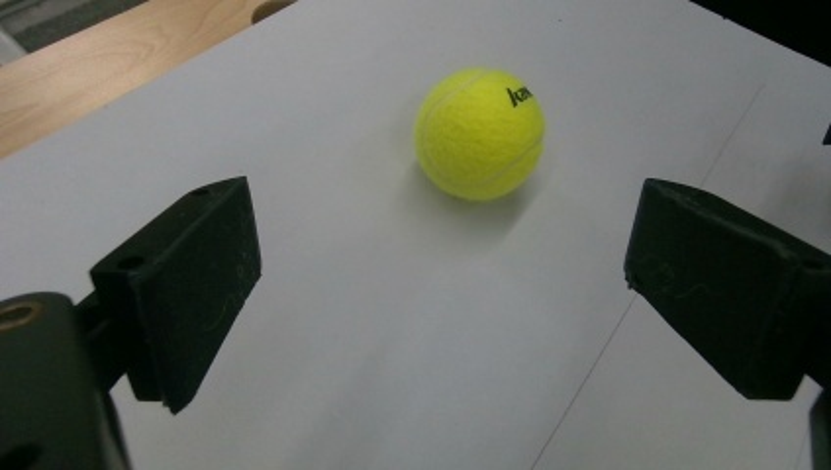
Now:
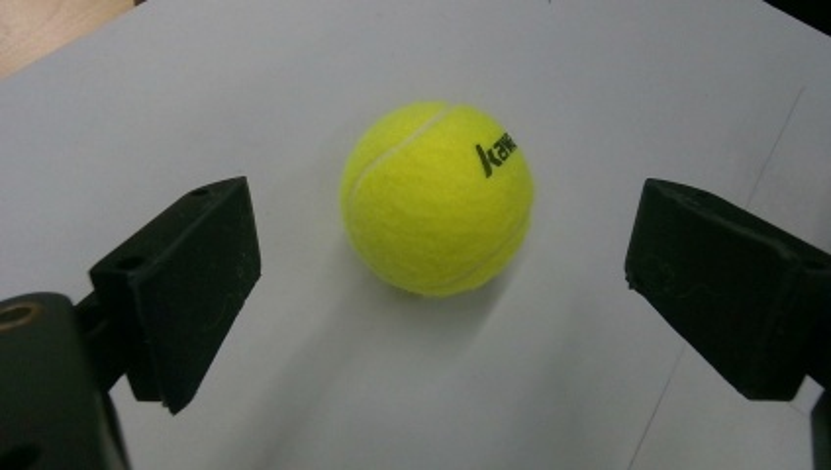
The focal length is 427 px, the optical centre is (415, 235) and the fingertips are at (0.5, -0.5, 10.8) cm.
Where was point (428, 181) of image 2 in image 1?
[476, 107]
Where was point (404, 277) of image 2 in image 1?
[459, 174]
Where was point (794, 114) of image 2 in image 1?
[755, 103]
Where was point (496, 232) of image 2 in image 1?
[520, 142]
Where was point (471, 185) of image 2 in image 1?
[503, 111]
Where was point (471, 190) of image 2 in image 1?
[503, 114]
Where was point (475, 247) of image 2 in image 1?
[506, 151]
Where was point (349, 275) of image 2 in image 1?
[414, 195]
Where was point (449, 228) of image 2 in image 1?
[489, 136]
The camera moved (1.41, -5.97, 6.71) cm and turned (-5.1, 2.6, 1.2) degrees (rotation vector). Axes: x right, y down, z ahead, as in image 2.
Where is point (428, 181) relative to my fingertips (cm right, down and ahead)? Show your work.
In image 1: (476, 107)
Lens distortion: small
Corrected for the turn = (476, 107) rotated by (5.1, -2.6, -1.2) degrees = (455, 64)
Parallax in y = 64 − 181 = -117 px
Pixels from centre = 64 − 235 = -171 px
Depth = (focal length × move down − pixels from centre × move ahead) / parallax = (427 × (-5.97) − (-171) × 6.71) / (-117) = (-2549.19 − (-1147.41)) / (-117) = -1401.78 / (-117) = 12.0 cm
Right of the camera = (x − centre x) × depth / focal length = (428 − 415) × 12.0 / 427 = 0.4 cm
Down from the camera = (y − centre y) × depth / focal length = (181 − 235) × 12.0 / 427 = -1.5 cm
Offset = (right, down, depth) − fingertips = (0.4, -1.5, 12.0) − (0.5, -0.5, 10.8) = (-0.1, -1.0, 1.2) cm
Between the fingers? maybe
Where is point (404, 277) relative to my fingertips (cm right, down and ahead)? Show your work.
In image 1: (459, 174)
Lens distortion: small
Corrected for the turn = (459, 174) rotated by (5.1, -2.6, -1.2) degrees = (438, 134)
Parallax in y = 134 − 277 = -143 px
Pixels from centre = 134 − 235 = -101 px
Depth = (focal length × move down − pixels from centre × move ahead) / parallax = (427 × (-5.97) − (-101) × 6.71) / (-143) = (-2549.19 − (-677.71)) / (-143) = -1871.48 / (-143) = 13.1 cm
Right of the camera = (x − centre x) × depth / focal length = (404 − 415) × 13.1 / 427 = -0.3 cm
Down from the camera = (y − centre y) × depth / focal length = (277 − 235) × 13.1 / 427 = 1.3 cm
Offset = (right, down, depth) − fingertips = (-0.3, 1.3, 13.1) − (0.5, -0.5, 10.8) = (-0.8, 1.8, 2.3) cm
Between the fingers? no
